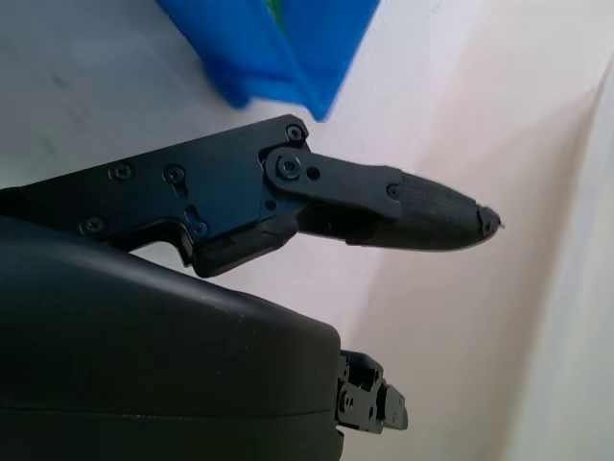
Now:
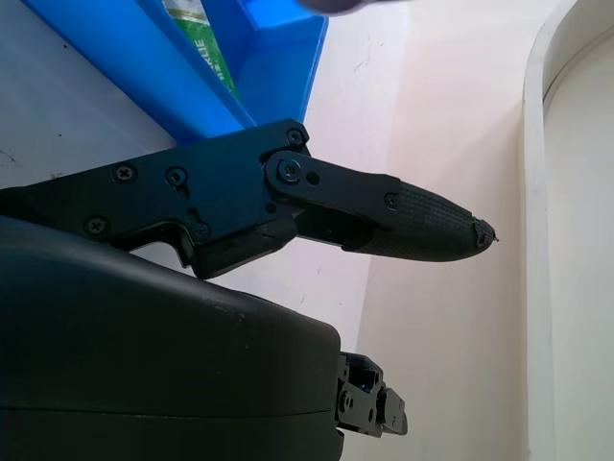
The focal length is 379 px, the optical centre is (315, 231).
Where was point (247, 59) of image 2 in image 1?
out of view
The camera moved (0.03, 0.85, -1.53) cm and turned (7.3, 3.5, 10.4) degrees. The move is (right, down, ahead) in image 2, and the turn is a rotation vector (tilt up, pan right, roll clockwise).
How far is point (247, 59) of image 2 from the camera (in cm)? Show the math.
Match in image 1: out of view, so can't triangulate
Depth by eye ≈ 31.1 cm
